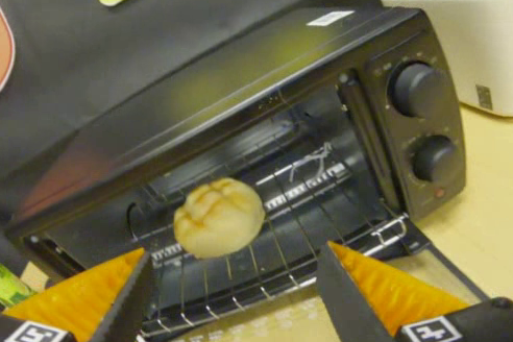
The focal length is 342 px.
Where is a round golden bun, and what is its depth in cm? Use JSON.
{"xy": [218, 217], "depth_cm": 22.1}
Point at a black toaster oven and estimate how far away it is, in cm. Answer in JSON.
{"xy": [287, 81], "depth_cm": 17.3}
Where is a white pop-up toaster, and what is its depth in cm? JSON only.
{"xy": [486, 34], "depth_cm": 23.6}
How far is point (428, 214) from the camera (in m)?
0.234
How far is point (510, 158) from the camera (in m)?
0.243
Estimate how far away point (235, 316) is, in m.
0.252
